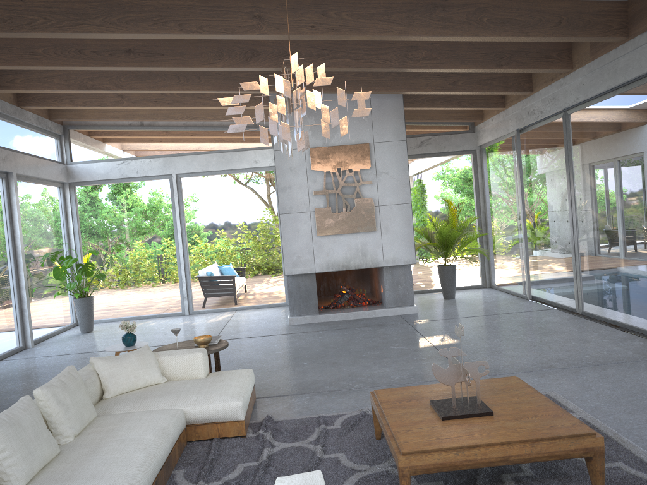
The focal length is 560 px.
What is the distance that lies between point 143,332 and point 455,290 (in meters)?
5.76

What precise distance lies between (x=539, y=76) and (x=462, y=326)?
228 inches

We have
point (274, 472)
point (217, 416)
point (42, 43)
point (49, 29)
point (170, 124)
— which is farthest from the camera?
point (170, 124)

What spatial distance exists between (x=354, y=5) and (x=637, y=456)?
14.9 feet

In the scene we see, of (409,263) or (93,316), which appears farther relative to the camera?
(93,316)

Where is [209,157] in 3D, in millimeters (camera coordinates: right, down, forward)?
(-2147, -1600, 10548)

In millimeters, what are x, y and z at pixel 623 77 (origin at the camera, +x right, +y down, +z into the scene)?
(3161, -1732, 5895)

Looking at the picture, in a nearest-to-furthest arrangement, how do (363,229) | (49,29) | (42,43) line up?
(49,29) → (42,43) → (363,229)

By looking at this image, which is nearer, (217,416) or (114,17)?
(217,416)

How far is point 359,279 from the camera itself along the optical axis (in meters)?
10.7

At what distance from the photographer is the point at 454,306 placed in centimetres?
903

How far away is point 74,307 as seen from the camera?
946 centimetres

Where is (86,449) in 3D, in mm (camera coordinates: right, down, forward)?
(-1388, 1214, 3277)

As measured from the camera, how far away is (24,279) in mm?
8522

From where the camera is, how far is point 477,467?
2803 mm

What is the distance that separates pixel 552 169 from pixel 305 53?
12.9ft

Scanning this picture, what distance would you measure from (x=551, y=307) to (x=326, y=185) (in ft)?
12.4

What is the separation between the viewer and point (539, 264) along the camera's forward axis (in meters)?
8.75

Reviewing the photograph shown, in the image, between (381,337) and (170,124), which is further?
(170,124)

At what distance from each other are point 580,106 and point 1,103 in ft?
26.6

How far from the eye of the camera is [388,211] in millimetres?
8632

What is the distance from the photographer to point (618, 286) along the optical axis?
658 cm

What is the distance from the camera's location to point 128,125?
10540mm
